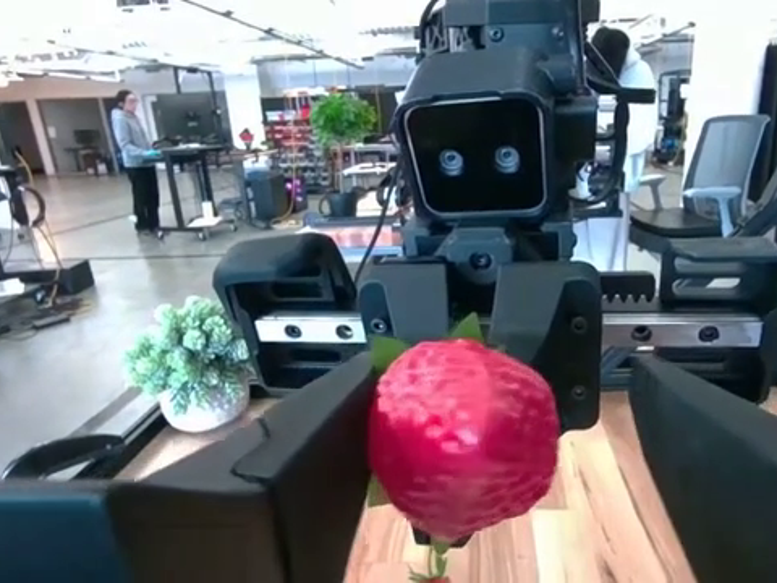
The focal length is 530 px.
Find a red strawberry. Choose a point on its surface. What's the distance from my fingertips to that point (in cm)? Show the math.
Where the fingertips would meet: at (509, 387), depth: about 11.0 cm
Red strawberry: at (463, 423), depth: about 9.0 cm
Forward = object depth - fingertip depth = 9.0 - 11.0 = -2.0 cm
Right of the fingertips: about -1.0 cm
Down from the fingertips: about 0.3 cm
Distance = sqrt(forward^2 + right^2 + down^2) = sqrt((-2.0)^2 + (-1.0)^2 + 0.3^2) = 2.3 cm
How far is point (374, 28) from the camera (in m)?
4.856
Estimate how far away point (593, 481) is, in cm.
48.5
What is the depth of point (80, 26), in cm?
470.0
